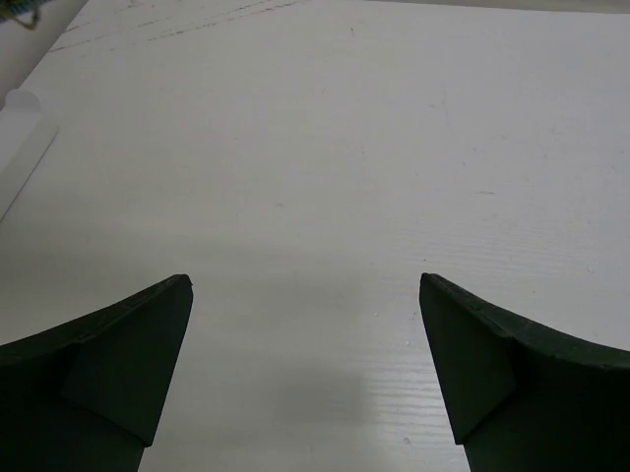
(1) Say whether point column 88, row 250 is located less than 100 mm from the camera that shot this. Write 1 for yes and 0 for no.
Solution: 0
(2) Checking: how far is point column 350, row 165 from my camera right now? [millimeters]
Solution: approx. 290 mm
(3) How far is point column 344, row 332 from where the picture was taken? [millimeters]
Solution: approx. 220 mm
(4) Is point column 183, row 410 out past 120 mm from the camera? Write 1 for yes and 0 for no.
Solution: 1
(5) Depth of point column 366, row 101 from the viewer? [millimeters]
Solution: approx. 331 mm
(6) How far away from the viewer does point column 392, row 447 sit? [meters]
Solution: approx. 0.189 m
